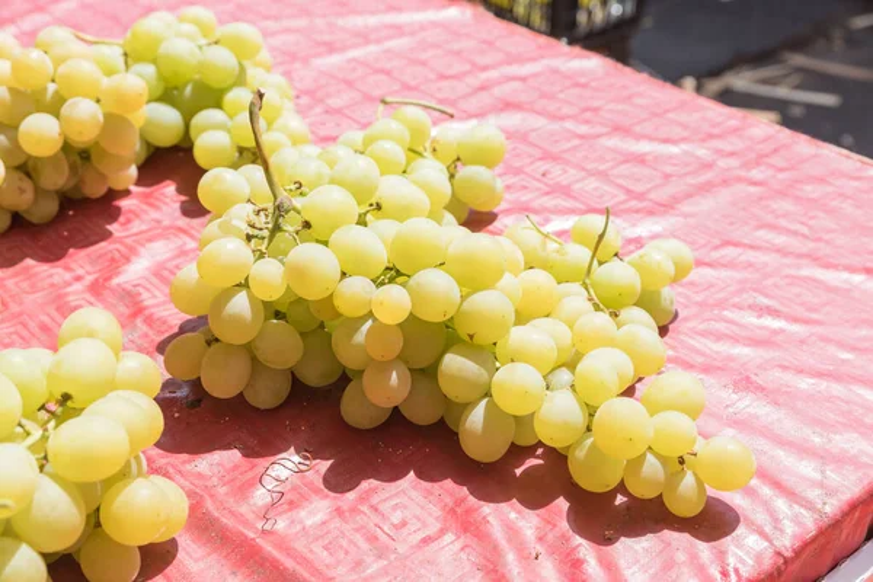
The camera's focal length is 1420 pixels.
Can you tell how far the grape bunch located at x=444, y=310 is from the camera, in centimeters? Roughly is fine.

50

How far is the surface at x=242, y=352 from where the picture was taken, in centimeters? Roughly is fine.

52

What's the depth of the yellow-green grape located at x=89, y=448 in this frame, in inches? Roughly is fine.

17

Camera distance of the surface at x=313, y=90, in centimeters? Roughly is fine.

77

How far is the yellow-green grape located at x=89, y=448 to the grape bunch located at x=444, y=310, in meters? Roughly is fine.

0.14

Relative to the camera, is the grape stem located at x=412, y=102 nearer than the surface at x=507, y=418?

No.

